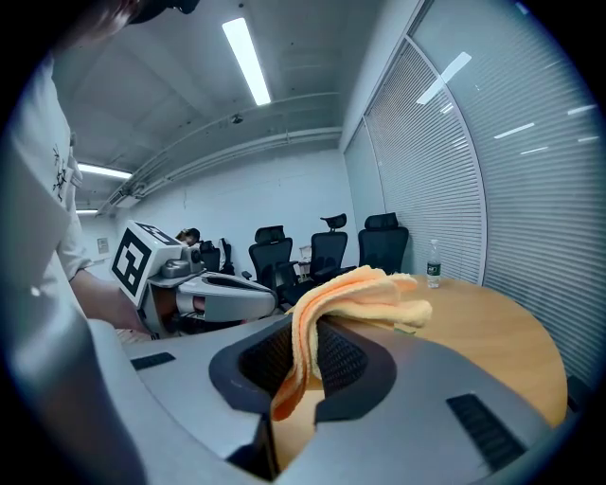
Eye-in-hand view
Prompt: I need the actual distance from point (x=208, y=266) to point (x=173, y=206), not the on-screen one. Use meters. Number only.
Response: 2.67

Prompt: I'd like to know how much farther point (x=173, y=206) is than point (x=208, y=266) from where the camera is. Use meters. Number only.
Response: 1.05

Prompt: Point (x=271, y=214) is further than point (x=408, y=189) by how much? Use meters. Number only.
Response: 1.83

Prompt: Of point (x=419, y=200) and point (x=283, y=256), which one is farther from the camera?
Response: point (x=283, y=256)

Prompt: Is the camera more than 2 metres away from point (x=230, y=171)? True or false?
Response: True.

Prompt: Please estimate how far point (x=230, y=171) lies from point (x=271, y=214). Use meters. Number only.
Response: 1.47

